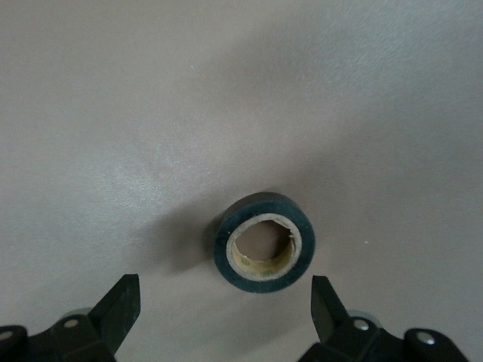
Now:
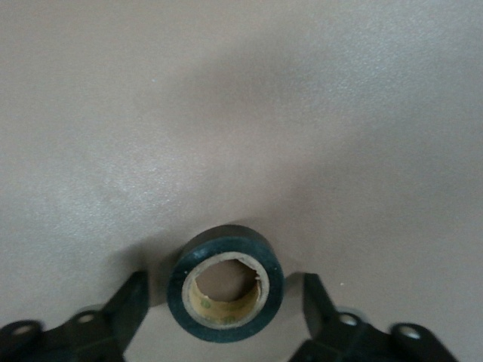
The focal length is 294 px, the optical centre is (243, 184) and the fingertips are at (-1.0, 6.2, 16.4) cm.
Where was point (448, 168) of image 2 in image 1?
[464, 132]
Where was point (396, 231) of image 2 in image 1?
[416, 192]
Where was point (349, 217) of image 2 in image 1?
[371, 181]
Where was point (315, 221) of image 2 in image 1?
[341, 186]
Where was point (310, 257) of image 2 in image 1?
[337, 218]
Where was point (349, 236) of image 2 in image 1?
[371, 198]
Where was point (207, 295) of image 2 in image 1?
[246, 255]
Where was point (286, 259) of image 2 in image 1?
[316, 219]
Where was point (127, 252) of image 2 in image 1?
[175, 219]
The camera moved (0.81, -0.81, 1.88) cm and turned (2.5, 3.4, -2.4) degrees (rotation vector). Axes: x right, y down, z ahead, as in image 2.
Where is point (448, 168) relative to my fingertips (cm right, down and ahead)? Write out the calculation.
Same point in image 1: (464, 132)
Lens distortion: small
Without the rotation = (464, 132) rotated by (-2.5, -3.4, 2.4) degrees = (438, 155)
Parallax in y = 155 - 168 = -13 px
Pixels from centre = 155 - 184 = -29 px
Depth = (focal length · move down - pixels from centre · move ahead) / parallax = (294 · (-0.81) - (-29) · 1.88) / (-13) = (-238.14 - (-54.52)) / (-13) = -183.62 / (-13) = 14.1 cm
Right of the camera = (x - centre x) · depth / focal length = (448 - 243) · 14.1 / 294 = 9.8 cm
Down from the camera = (y - centre y) · depth / focal length = (168 - 184) · 14.1 / 294 = -0.8 cm
Offset = (right, down, depth) - fingertips = (9.8, -0.8, 14.1) - (-1.0, 6.2, 16.4) = (10.8, -7.0, -2.3) cm
Would closing now pinch that exact spot? no
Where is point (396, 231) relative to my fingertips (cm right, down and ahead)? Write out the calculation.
Same point in image 1: (416, 192)
Lens distortion: small
Without the rotation = (416, 192) rotated by (-2.5, -3.4, 2.4) degrees = (393, 211)
Parallax in y = 211 - 231 = -20 px
Pixels from centre = 211 - 184 = 27 px
Depth = (focal length · move down - pixels from centre · move ahead) / parallax = (294 · (-0.81) - 27 · 1.88) / (-20) = (-238.14 - 50.76) / (-20) = -288.9 / (-20) = 14.4 cm
Right of the camera = (x - centre x) · depth / focal length = (396 - 243) · 14.4 / 294 = 7.5 cm
Down from the camera = (y - centre y) · depth / focal length = (231 - 184) · 14.4 / 294 = 2.3 cm
Offset = (right, down, depth) - fingertips = (7.5, 2.3, 14.4) - (-1.0, 6.2, 16.4) = (8.5, -3.9, -2.0) cm
Would closing now pinch that exact spot? no
